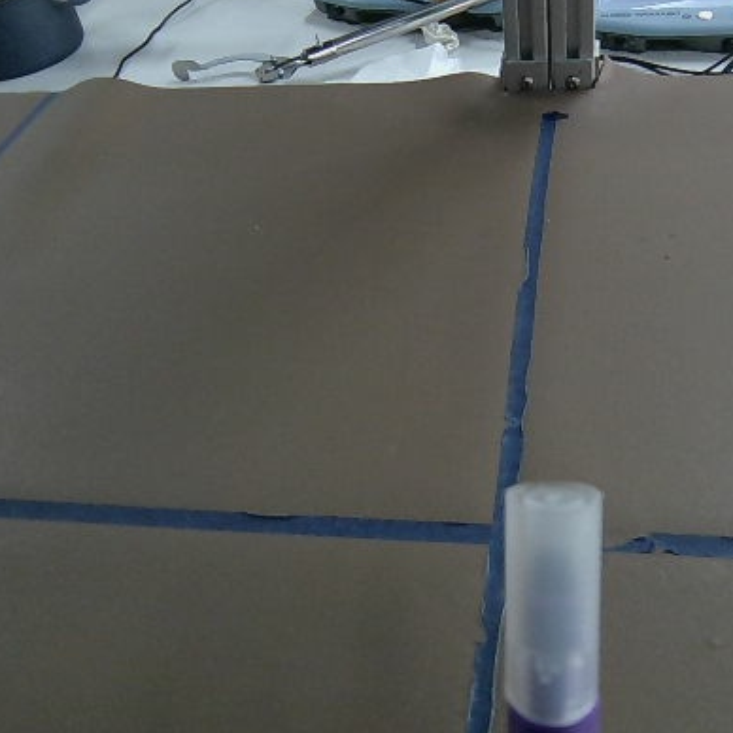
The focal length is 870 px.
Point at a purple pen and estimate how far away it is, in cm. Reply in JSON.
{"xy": [552, 520], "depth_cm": 14.2}
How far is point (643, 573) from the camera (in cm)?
33.8
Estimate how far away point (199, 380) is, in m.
0.44
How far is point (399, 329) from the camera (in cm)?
45.5
